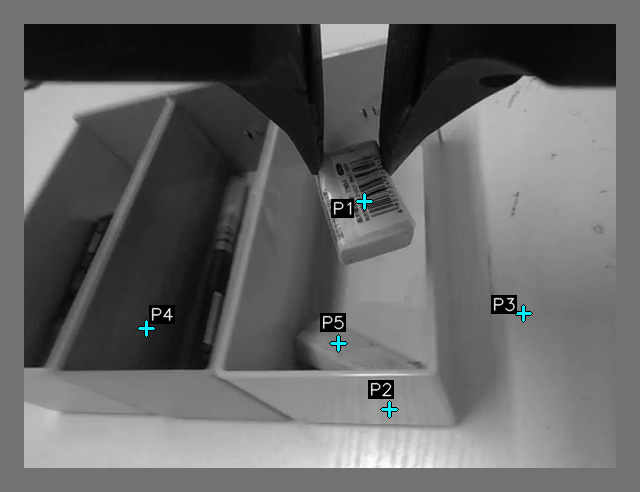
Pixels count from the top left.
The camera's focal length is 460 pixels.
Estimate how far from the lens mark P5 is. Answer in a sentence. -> Mark P5 lies at roughly 21.3 centimeters from the camera.
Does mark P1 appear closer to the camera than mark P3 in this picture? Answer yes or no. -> yes
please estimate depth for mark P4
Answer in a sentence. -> Mark P4 lies at roughly 23.5 centimeters from the camera.
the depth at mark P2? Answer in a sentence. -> By my estimate, mark P2 is 17.3 centimeters from the camera.
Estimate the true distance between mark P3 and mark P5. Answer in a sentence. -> In the real scene, mark P3 and mark P5 are separated by 8.5 centimeters, point to point.
